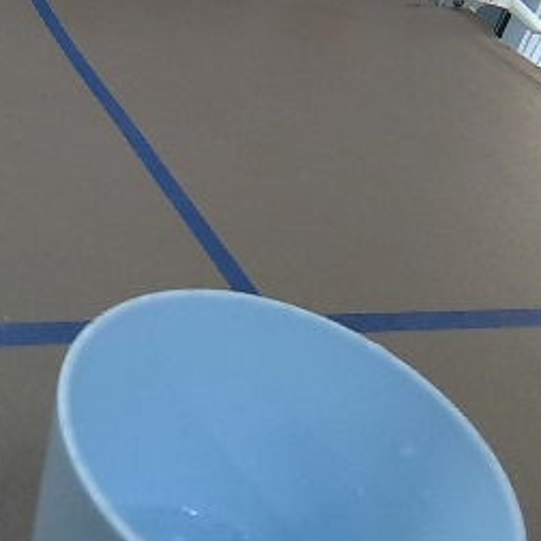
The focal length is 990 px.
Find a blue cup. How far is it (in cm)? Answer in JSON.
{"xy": [265, 488], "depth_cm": 20.4}
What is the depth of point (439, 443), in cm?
17.7
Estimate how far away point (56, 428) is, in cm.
14.8
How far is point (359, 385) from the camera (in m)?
0.190
